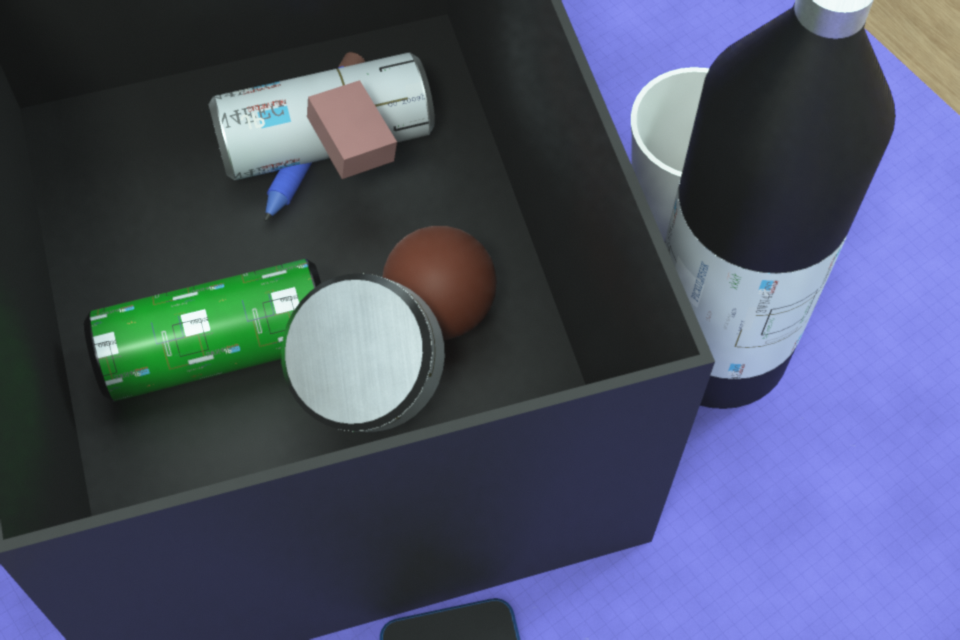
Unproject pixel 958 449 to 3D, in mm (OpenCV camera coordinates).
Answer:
(276, 75, 809)

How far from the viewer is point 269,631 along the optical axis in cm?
71.9

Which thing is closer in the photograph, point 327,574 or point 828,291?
point 327,574

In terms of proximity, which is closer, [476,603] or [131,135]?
[476,603]

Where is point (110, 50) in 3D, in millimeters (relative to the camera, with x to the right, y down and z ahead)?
(-236, -172, 892)

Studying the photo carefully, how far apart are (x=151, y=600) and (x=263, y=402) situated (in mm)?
199

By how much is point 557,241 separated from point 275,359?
17.6 cm

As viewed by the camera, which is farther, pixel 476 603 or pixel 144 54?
pixel 144 54

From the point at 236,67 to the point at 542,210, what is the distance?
25.2 cm

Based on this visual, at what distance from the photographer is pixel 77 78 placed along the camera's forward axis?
905mm

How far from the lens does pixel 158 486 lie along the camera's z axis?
0.788 meters

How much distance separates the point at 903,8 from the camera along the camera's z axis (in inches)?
80.96

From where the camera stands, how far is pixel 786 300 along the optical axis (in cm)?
71.0

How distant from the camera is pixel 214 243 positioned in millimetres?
866

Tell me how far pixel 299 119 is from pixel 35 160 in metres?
0.180

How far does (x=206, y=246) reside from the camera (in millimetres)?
865

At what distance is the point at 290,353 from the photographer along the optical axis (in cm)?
75.6
